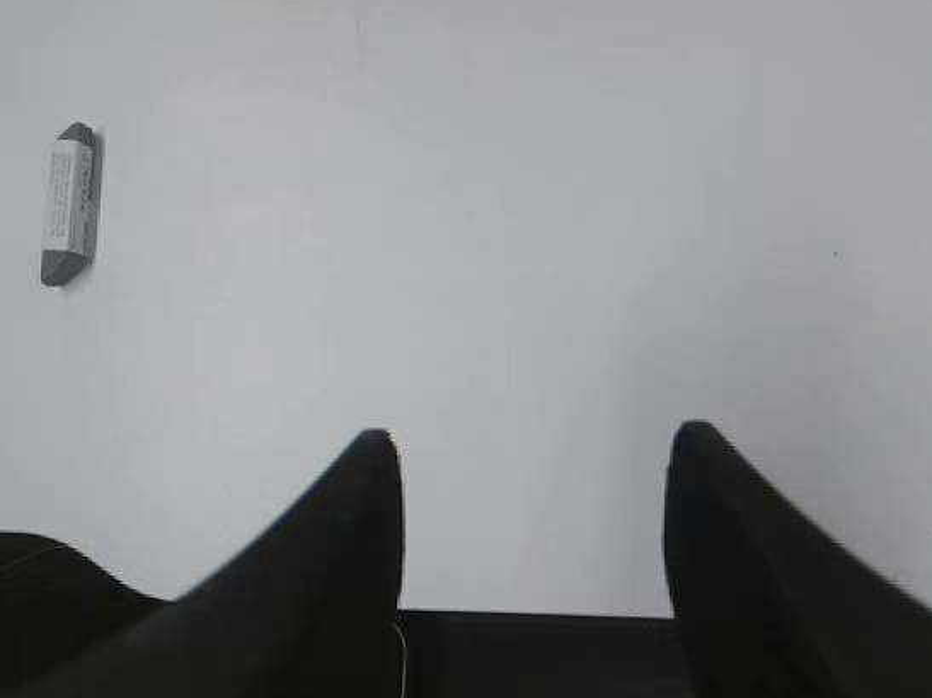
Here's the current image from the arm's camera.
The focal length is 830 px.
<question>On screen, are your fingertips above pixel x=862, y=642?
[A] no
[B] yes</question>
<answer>[B]</answer>
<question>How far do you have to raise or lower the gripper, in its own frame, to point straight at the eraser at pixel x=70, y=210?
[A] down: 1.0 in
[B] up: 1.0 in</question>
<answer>[A]</answer>
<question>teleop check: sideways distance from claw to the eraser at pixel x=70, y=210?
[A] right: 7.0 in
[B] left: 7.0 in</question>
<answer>[B]</answer>
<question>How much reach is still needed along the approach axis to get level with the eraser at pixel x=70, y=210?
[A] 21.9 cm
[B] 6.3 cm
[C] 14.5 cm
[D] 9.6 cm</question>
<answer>[A]</answer>
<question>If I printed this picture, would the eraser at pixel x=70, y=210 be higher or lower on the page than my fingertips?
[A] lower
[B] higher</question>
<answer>[B]</answer>
